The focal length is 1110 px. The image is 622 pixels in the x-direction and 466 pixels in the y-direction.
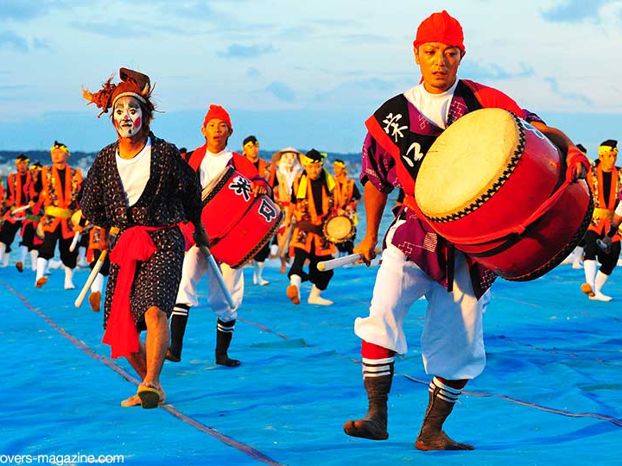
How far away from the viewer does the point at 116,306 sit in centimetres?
604

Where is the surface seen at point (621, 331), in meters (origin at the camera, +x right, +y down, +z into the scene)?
(2.70, 0.86, 9.65)

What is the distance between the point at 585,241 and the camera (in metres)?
12.8

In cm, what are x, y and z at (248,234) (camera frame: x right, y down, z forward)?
(-43, 1, 770)

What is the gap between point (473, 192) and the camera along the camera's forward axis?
4146mm

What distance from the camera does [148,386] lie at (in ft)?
18.9

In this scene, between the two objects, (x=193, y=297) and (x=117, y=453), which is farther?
(x=193, y=297)

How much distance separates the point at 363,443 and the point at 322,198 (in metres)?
7.68

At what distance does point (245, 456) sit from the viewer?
15.2 ft

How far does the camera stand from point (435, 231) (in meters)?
4.52

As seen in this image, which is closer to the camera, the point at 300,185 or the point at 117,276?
the point at 117,276

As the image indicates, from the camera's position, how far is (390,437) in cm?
521

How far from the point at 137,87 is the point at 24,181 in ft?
37.2

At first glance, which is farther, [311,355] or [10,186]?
[10,186]

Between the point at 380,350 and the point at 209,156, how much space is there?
338 cm

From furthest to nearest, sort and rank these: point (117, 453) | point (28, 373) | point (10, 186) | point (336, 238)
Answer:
point (10, 186)
point (336, 238)
point (28, 373)
point (117, 453)

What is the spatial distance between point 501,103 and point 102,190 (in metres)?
2.39

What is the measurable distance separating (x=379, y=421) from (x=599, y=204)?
335 inches

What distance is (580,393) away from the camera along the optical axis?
642cm

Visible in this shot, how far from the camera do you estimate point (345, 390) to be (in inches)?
261

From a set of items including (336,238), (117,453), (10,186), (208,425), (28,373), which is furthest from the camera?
(10,186)

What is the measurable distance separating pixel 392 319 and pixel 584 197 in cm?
99

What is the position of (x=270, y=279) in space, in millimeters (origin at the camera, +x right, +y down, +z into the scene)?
(-546, 628, 15127)
